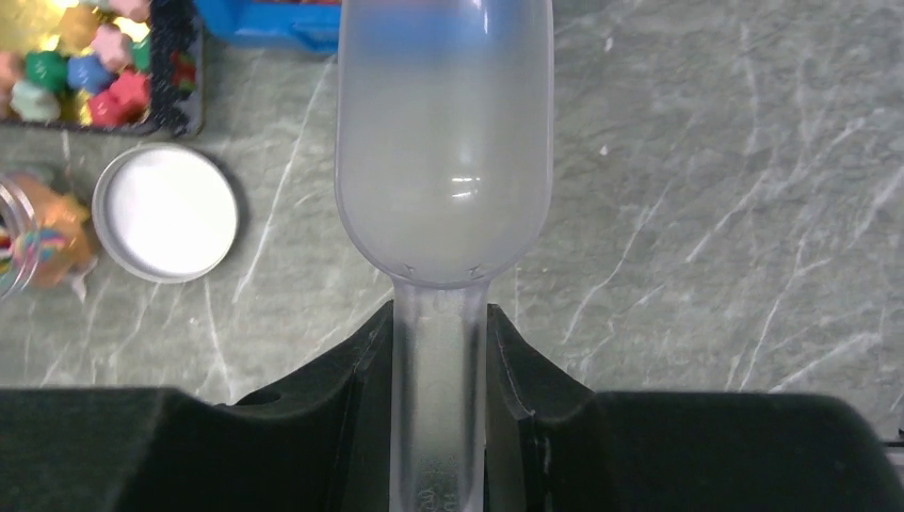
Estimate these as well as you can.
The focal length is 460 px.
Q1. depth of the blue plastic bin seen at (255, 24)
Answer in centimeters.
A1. Approximately 22.7 cm

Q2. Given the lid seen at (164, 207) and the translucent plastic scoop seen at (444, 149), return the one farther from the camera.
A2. The lid

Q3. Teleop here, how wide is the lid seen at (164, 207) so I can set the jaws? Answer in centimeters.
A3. Approximately 8.5 cm

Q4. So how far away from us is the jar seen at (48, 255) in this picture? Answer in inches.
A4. Approximately 10.4 in

